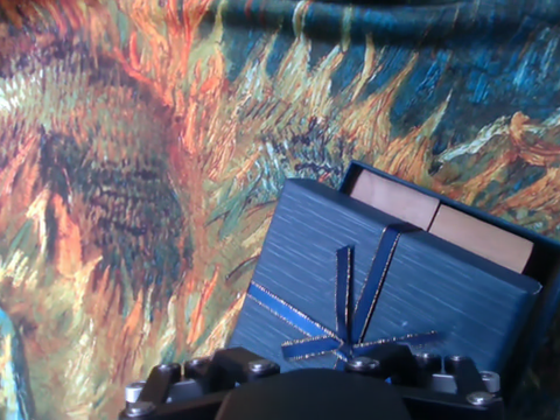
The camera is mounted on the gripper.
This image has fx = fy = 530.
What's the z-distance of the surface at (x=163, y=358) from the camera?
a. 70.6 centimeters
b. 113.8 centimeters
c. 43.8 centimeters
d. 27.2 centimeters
c. 43.8 centimeters

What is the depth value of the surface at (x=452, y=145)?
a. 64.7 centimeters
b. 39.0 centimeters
b. 39.0 centimeters

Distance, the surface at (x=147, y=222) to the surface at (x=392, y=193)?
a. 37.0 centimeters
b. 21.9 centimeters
b. 21.9 centimeters

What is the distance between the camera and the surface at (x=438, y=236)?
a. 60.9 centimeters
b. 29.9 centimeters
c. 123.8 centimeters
b. 29.9 centimeters

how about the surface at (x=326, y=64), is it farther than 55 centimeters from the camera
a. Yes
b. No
b. No

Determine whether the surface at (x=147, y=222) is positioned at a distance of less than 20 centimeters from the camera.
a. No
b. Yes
a. No

